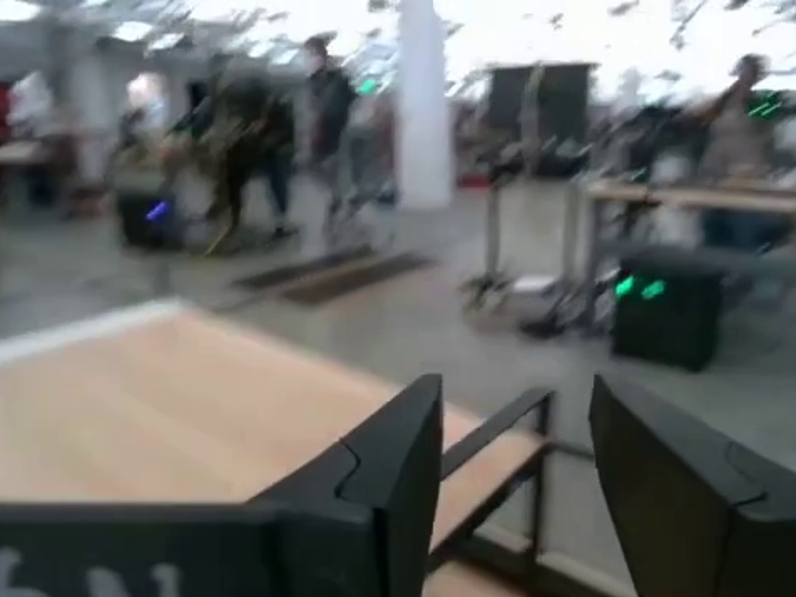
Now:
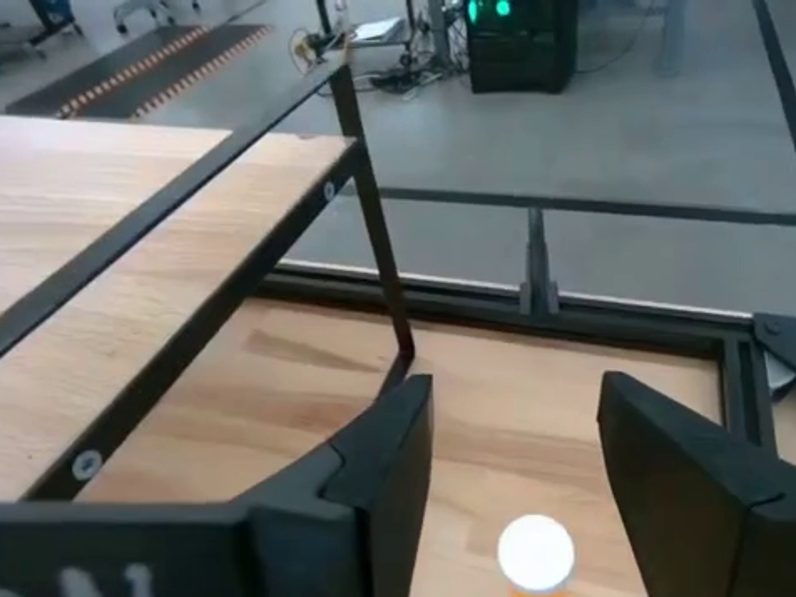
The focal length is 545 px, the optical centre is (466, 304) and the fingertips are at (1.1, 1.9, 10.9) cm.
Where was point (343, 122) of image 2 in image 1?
[541, 425]
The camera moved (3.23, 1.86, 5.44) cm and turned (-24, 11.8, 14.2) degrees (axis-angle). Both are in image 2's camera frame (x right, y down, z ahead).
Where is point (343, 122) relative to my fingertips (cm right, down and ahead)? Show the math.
In image 1: (541, 425)
Lens distortion: small
Without the rotation = (541, 425) rotated by (24, -11.8, -14.2) degrees = (426, 187)
Parallax in x = 426 − 343 = 83 px
Pixels from centre = 426 − 466 = -40 px
Depth = (focal length × move right − pixels from centre × move ahead) / parallax = (545 × 3.23 − (-40) × 5.44) / 83 = (1760.35 − (-217.6)) / 83 = 1977.95 / 83 = 23.8 cm
Right of the camera = (x − centre x) × depth / focal length = (343 − 466) × 23.8 / 545 = -5.4 cm
Down from the camera = (y − centre y) × depth / focal length = (122 − 304) × 23.8 / 545 = -7.9 cm
Offset = (right, down, depth) − fingertips = (-5.4, -7.9, 23.8) − (1.1, 1.9, 10.9) = (-6.5, -9.8, 12.9) cm
Would closing now pinch that exact spot? no
